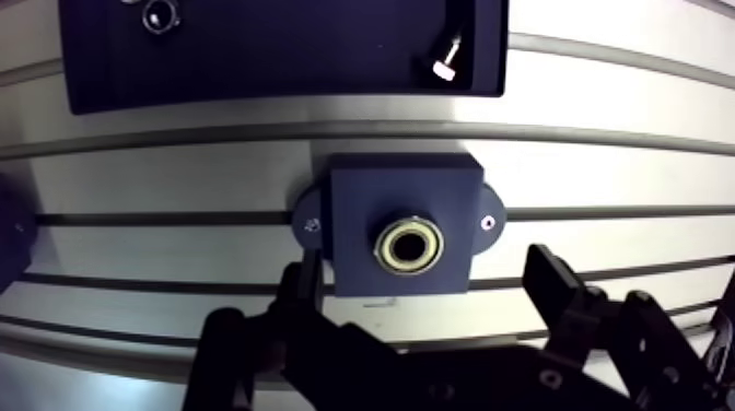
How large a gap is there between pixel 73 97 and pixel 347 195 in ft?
0.480

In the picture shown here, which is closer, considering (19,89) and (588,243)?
(19,89)

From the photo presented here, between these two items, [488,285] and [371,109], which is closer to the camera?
[371,109]

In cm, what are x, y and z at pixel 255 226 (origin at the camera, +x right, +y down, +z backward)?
(-5.5, 1.0, -23.7)

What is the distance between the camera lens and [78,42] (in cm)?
16.2

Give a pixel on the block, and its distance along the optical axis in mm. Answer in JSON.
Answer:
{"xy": [361, 208], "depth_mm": 205}

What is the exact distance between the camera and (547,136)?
0.220m

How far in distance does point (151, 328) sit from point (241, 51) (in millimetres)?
204

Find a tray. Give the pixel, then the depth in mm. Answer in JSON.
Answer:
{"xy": [275, 56], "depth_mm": 190}

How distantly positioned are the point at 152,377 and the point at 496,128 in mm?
295

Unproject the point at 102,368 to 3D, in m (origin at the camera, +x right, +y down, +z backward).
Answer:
(-0.201, 0.129, -0.278)

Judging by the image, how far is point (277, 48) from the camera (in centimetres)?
18.8

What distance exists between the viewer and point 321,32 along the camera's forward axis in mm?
185

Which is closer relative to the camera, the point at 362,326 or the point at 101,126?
the point at 101,126

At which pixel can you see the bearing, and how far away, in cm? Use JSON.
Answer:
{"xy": [408, 245], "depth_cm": 21.0}

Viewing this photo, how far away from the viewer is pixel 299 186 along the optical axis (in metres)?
0.226

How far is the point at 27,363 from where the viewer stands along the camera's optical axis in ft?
0.910

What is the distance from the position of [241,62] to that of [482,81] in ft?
0.374

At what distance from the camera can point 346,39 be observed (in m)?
0.187

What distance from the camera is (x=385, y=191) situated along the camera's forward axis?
20.2 centimetres
